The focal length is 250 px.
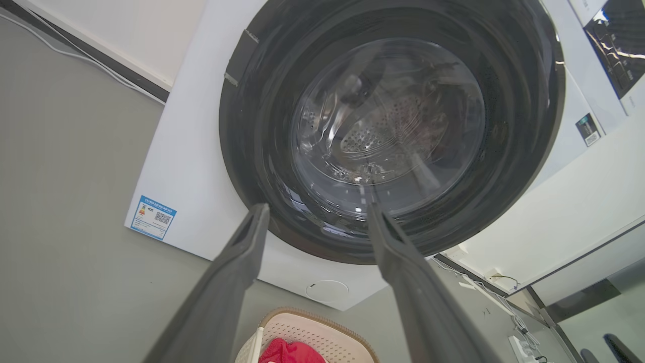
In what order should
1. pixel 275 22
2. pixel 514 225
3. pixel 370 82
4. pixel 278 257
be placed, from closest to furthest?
pixel 275 22
pixel 370 82
pixel 278 257
pixel 514 225

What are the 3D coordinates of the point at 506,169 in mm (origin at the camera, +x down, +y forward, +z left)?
(-10, 372, -287)

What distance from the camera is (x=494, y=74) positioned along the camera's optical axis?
0.999 ft

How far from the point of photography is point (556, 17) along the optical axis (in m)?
0.281

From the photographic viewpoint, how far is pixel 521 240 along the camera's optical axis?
111.4 centimetres

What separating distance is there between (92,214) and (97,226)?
3.2 cm

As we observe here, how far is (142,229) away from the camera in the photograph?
486mm

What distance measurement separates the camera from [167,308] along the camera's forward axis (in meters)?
0.459

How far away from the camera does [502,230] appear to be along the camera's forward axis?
3.535 feet

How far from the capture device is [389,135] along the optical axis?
16.39 inches

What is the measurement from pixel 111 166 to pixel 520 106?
0.840 metres

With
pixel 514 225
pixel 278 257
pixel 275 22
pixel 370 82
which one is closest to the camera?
pixel 275 22

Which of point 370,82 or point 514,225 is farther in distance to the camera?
point 514,225

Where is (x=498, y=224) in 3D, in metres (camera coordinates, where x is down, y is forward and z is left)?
(0.211, 1.052, -0.777)

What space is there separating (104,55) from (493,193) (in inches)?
48.61

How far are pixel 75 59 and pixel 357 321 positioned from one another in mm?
1241

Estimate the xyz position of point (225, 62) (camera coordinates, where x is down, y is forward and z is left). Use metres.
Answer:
(-0.145, 0.312, 0.123)

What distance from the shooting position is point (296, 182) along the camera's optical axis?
0.410 meters

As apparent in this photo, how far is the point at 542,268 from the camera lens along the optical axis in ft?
4.067

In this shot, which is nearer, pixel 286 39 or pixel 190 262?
pixel 286 39

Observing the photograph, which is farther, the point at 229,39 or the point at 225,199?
the point at 225,199

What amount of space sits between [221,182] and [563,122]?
560 mm

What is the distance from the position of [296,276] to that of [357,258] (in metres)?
0.190
